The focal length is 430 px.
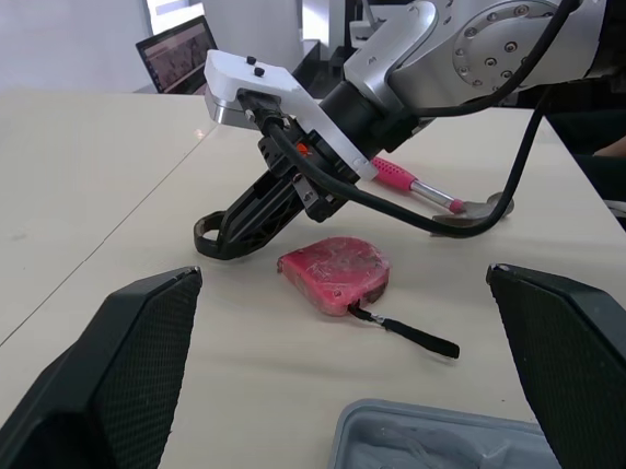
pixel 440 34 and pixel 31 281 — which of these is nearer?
pixel 440 34

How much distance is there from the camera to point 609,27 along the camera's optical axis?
20.5 cm

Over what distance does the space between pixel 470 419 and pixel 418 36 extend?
0.20 metres

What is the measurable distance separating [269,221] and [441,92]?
13.3cm

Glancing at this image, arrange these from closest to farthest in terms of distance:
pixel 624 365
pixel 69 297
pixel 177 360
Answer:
pixel 624 365
pixel 177 360
pixel 69 297

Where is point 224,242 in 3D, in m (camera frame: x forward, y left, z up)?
(0.301, 0.062, -0.005)

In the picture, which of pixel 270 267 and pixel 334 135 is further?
pixel 270 267

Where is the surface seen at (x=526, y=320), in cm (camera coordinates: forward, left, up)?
(8.6, -4.3, -1.8)

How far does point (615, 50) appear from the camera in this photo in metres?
0.21

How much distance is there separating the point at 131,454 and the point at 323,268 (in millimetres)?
234

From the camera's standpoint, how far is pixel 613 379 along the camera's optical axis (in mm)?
62

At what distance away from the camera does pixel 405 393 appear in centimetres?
23.5

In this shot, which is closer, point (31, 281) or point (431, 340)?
point (431, 340)

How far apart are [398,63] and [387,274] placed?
0.447ft

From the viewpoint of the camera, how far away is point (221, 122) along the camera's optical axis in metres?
0.25

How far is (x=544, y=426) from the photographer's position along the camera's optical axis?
8.1 cm

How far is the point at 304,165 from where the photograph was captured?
21.8 centimetres

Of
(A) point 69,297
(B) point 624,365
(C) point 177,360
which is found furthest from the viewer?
(A) point 69,297

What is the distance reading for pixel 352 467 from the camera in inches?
7.58

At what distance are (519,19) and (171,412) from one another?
0.23m

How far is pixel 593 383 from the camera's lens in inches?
2.61

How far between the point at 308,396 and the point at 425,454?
0.07m

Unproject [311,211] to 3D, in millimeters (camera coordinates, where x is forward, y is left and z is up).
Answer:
(253, 2, 13)
